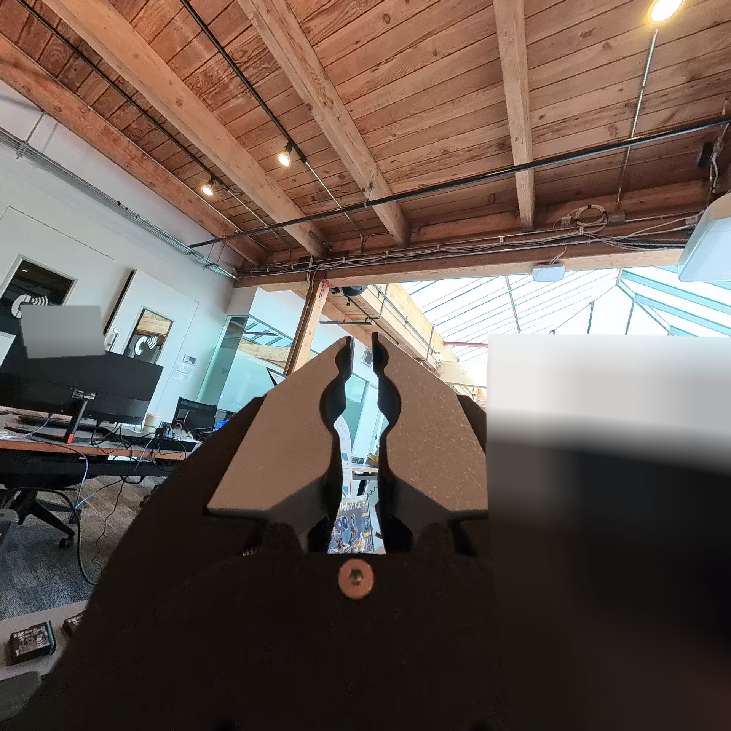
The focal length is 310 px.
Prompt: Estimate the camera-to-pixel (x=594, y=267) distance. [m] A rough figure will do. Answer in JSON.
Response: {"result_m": 2.6}

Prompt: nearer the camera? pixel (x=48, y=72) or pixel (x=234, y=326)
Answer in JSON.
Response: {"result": "pixel (x=48, y=72)"}

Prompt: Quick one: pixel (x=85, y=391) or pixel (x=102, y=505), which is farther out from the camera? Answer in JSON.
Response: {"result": "pixel (x=102, y=505)"}

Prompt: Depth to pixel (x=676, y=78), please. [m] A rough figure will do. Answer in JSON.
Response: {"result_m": 1.8}

